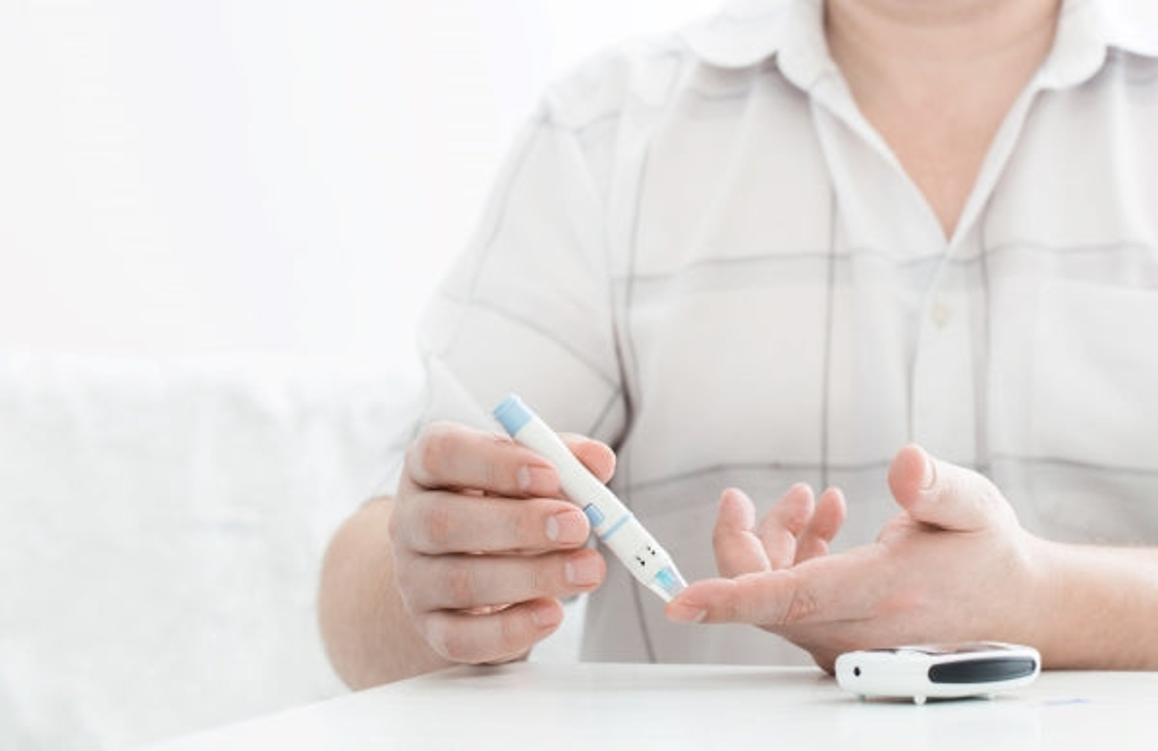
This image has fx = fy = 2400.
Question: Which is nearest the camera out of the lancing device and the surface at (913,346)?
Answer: The lancing device

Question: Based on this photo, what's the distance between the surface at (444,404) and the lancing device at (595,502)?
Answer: 0.34 meters

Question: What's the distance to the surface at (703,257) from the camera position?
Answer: 1.27 meters

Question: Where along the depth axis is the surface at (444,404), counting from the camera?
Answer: 1.25 meters

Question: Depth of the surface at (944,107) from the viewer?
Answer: 1.29 meters

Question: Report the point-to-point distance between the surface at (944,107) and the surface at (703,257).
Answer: 0.16 meters

